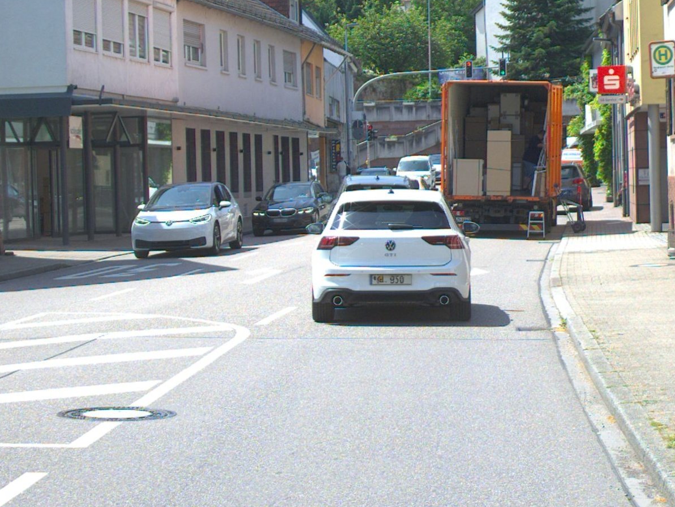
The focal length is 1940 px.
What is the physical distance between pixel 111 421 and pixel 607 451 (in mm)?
3334

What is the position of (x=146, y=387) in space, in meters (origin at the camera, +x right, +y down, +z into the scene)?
(-1.43, 1.00, 14.59)

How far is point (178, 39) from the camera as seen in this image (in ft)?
180

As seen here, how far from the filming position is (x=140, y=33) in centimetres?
5120

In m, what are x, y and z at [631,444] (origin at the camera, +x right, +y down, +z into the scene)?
(1.74, 1.12, 11.45)

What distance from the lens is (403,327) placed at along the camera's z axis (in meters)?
20.5

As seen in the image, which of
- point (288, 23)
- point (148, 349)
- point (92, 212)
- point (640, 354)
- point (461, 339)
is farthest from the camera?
point (288, 23)

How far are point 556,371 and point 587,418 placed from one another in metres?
3.13

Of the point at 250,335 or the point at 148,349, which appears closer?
the point at 148,349

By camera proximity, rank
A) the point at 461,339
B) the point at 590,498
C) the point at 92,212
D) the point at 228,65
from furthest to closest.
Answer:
the point at 228,65 → the point at 92,212 → the point at 461,339 → the point at 590,498

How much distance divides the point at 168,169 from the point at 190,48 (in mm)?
4094

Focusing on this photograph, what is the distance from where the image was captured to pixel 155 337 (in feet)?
62.6

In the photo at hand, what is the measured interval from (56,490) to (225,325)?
419 inches

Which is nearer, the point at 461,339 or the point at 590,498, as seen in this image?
the point at 590,498

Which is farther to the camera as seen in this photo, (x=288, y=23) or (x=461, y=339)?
(x=288, y=23)

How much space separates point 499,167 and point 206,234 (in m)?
10.2

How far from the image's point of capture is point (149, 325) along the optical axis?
67.9 feet

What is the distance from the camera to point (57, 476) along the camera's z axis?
33.5 feet

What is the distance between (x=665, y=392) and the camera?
13126 millimetres

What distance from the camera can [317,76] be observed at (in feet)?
248

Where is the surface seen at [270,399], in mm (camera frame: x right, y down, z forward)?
(-478, 1026, 13810)

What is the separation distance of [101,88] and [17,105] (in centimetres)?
225

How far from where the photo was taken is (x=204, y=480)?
10185 mm
